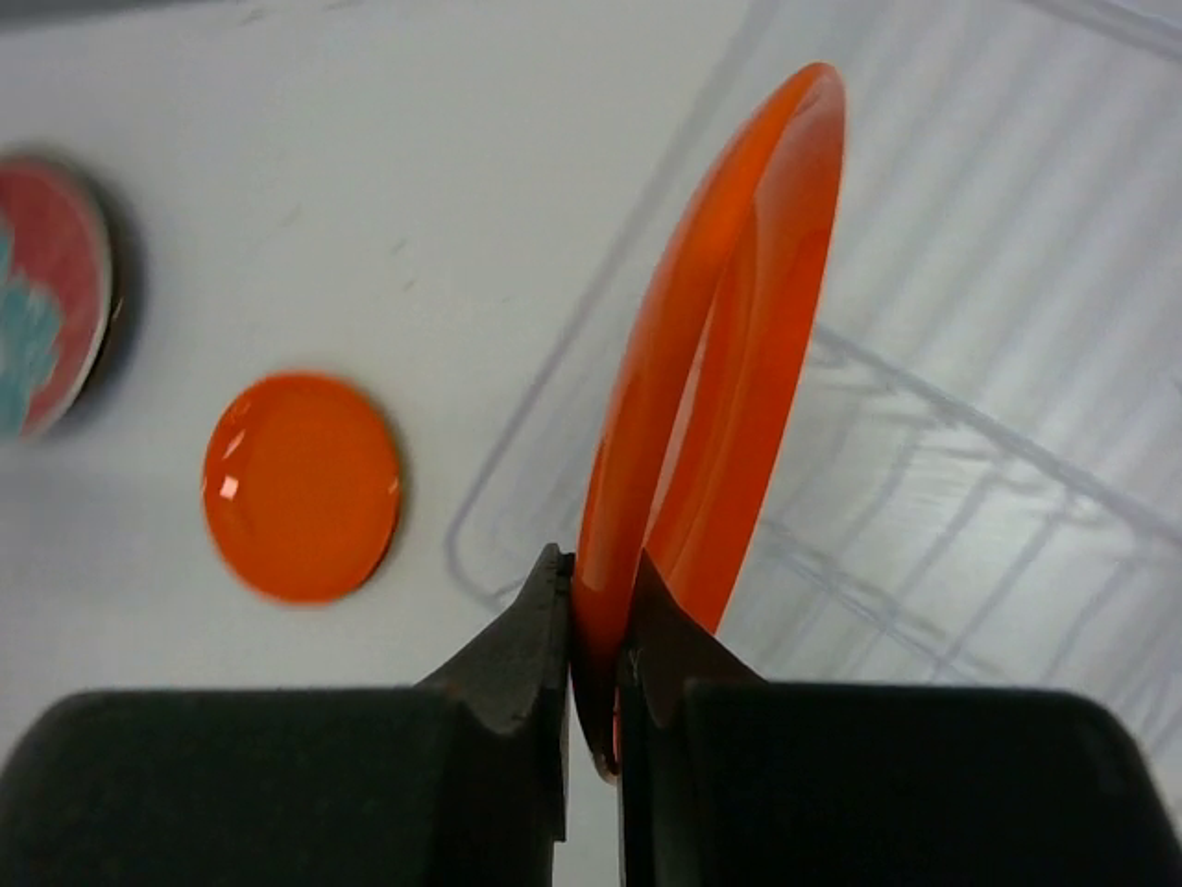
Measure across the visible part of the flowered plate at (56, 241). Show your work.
Real size: about 19.5 cm
Edges: (56, 165), (56, 420)
Size in pixels = 420 - 165 = 255 px
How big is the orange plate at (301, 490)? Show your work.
Real size: about 15.0 cm
Edges: (301, 374), (301, 603)
Size in pixels = 603 - 374 = 229 px
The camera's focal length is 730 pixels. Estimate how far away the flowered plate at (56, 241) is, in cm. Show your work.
Distance from the camera = focal length * real size / size in pixels = 730 * 19.5 / 255 = 55.8 cm
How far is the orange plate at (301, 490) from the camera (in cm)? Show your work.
Distance from the camera = focal length * real size / size in pixels = 730 * 15.0 / 229 = 47.8 cm
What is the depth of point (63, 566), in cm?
54.7
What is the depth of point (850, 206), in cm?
37.8
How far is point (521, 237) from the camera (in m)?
0.435
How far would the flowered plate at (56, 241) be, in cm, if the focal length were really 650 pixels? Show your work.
Distance from the camera = focal length * real size / size in pixels = 650 * 19.5 / 255 = 49.7 cm
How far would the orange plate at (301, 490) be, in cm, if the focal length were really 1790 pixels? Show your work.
Distance from the camera = focal length * real size / size in pixels = 1790 * 15.0 / 229 = 117.2 cm
